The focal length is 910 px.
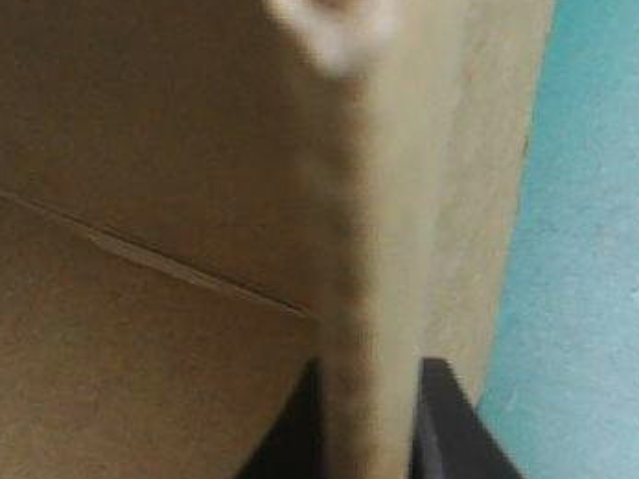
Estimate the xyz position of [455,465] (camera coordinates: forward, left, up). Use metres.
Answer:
(0.091, -0.014, -0.022)

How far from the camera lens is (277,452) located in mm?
94

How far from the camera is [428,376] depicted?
0.112 meters

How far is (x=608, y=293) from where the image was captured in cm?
23.7

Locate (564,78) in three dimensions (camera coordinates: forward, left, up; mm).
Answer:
(272, -75, 49)

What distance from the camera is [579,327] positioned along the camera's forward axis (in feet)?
0.768

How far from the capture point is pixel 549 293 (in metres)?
0.240

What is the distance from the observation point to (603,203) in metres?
0.249

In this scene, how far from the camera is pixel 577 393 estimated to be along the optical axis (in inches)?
8.90

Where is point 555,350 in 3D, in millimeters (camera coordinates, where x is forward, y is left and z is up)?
(232, -60, -28)

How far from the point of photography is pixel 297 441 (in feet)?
0.316

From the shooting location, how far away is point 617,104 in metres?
0.264
